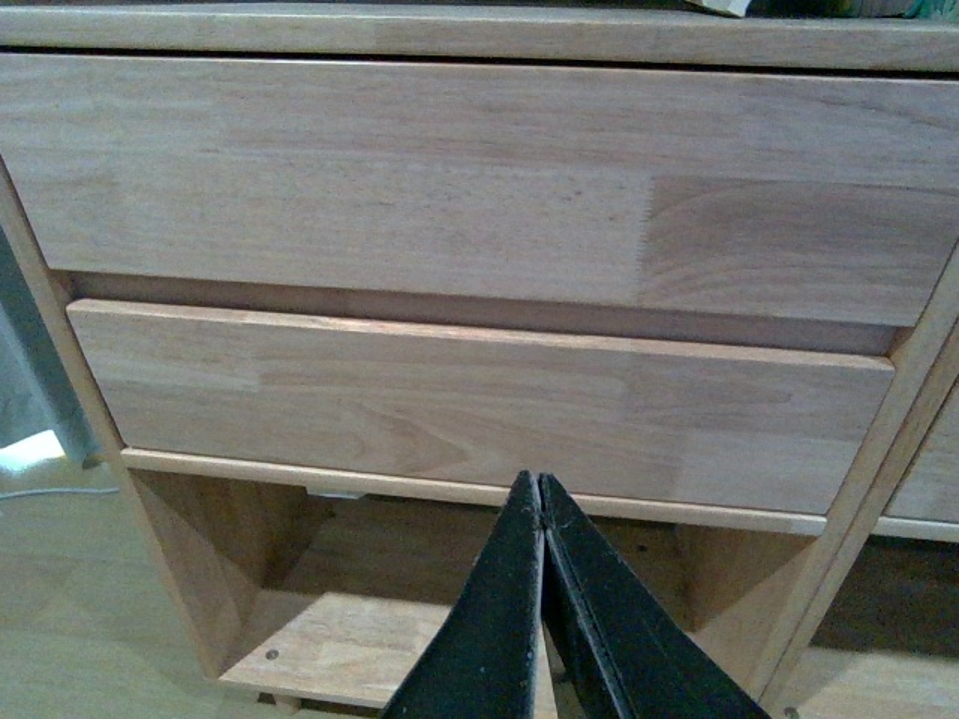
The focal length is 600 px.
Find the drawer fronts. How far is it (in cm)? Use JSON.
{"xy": [451, 405], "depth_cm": 40.9}
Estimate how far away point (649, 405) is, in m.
0.390
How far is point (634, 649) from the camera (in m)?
0.063
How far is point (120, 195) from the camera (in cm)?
35.1
